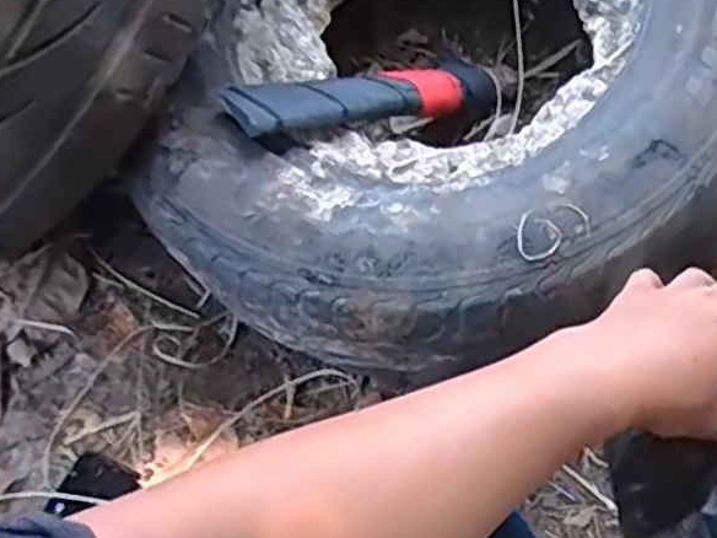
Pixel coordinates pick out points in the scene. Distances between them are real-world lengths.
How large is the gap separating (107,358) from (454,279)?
41.0 cm

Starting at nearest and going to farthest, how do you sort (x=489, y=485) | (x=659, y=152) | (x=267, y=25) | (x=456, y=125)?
1. (x=489, y=485)
2. (x=659, y=152)
3. (x=267, y=25)
4. (x=456, y=125)

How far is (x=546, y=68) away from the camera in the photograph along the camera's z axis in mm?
866

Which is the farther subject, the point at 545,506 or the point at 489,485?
the point at 545,506

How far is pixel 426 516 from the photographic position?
32.3 cm

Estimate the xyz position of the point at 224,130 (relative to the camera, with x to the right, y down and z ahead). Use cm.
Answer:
(-9.5, -10.2, 67.9)

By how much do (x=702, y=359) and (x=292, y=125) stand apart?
15.20 inches

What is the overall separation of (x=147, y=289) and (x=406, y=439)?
1.913 feet

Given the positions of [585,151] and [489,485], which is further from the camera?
[585,151]

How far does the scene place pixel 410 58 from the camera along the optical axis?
92.1 cm

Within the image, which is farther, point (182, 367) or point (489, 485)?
point (182, 367)

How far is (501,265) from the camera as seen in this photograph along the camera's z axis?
0.570 meters

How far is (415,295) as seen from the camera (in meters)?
0.584

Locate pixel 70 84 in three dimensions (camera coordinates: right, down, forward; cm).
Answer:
(-18.2, -11.9, 61.5)

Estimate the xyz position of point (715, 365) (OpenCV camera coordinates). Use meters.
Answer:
(0.173, 0.046, 0.382)

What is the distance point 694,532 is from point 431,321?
226 millimetres

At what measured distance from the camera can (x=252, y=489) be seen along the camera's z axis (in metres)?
0.316

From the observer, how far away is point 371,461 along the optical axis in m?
0.322

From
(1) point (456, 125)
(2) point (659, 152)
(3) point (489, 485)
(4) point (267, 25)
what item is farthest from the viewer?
(1) point (456, 125)

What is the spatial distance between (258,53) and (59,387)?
36.2cm

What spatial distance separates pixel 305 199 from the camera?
62.7cm

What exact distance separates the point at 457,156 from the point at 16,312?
466mm

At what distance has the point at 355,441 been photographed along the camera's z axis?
32.8cm
